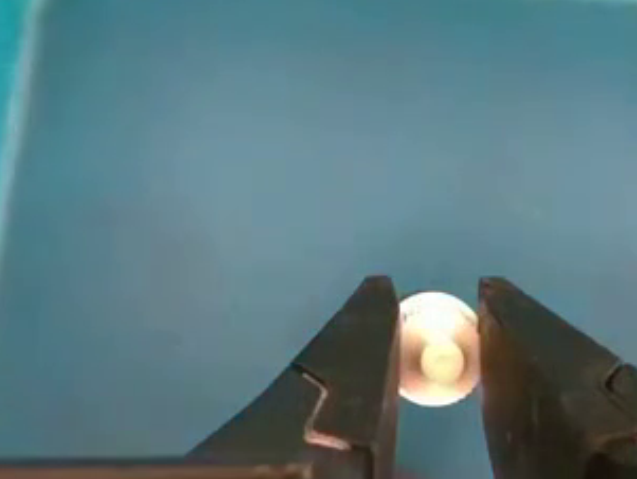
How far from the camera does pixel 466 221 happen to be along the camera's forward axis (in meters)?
0.15

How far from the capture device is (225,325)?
0.504 ft

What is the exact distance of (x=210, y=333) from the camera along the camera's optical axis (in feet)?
0.50

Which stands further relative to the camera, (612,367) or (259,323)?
(259,323)

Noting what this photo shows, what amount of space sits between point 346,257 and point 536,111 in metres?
0.06

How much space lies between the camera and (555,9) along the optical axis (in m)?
0.15

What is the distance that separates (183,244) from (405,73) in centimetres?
6.3

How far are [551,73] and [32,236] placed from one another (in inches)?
4.83

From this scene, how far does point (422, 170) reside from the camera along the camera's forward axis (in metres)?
0.15

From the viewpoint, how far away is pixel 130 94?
0.16m

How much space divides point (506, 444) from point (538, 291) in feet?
0.23

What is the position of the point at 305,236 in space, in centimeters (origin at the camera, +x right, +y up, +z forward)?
(-0.2, 0.1, 15.4)

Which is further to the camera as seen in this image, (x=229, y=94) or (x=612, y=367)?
(x=229, y=94)

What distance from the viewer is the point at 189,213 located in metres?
0.16

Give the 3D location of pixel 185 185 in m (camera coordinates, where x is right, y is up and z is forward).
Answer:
(-0.029, 0.012, 0.157)

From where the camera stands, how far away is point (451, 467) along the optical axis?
0.481ft

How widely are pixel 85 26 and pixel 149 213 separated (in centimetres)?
4.7

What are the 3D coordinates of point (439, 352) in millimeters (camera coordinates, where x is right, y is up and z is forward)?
(17, -16, 99)

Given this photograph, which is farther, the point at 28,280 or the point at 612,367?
the point at 28,280

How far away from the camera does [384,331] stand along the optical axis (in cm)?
8.5
